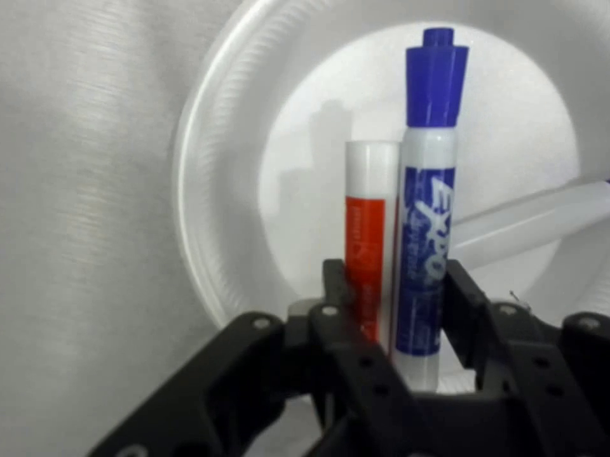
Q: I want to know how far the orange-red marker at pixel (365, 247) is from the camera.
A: 150 mm
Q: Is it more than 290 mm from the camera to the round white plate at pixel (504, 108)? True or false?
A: False
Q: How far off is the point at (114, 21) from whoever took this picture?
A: 204 mm
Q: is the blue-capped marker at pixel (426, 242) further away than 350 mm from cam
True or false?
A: False
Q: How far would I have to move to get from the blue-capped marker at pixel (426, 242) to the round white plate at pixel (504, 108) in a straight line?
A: 106 mm
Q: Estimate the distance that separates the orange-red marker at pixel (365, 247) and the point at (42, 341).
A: 192 mm
